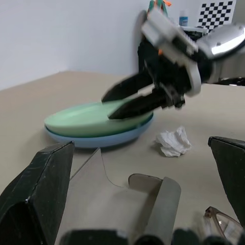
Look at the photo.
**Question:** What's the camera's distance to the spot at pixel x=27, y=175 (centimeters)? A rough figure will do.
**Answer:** About 6 centimeters

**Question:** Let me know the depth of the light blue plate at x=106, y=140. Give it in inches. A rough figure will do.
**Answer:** About 11 inches

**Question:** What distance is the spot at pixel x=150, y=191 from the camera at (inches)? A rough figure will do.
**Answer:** About 8 inches

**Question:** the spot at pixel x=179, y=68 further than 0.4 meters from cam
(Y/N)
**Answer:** N

